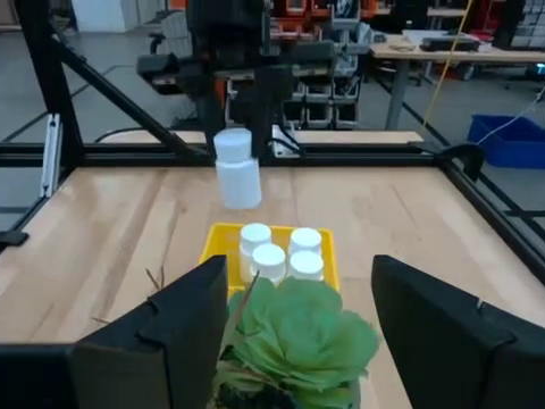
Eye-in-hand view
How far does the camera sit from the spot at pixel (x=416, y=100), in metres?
approximately 3.616 metres
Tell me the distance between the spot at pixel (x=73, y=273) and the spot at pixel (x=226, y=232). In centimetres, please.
approximately 20.7 centimetres
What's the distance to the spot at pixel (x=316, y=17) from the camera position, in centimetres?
approximately 210.9 centimetres
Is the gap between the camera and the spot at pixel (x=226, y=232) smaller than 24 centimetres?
no
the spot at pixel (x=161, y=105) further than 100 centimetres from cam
yes
